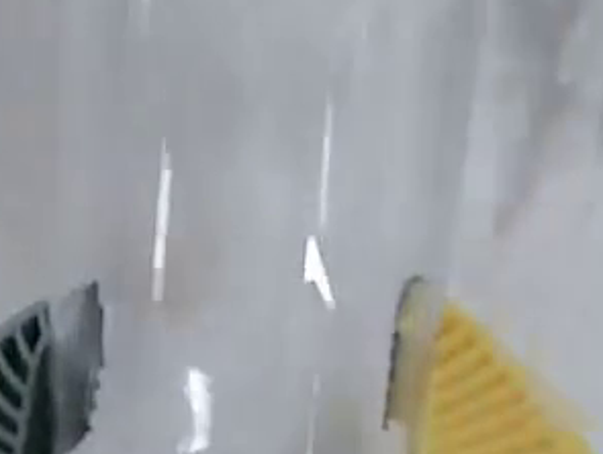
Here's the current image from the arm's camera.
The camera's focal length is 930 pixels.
closer one (pixel (x=512, y=320), pixel (x=60, y=428))	pixel (x=60, y=428)
viewer distance to pixel (x=601, y=315)	16.7 centimeters
depth to pixel (x=424, y=72)	15.2 centimeters
pixel (x=563, y=105) camera distance	16.0 centimeters
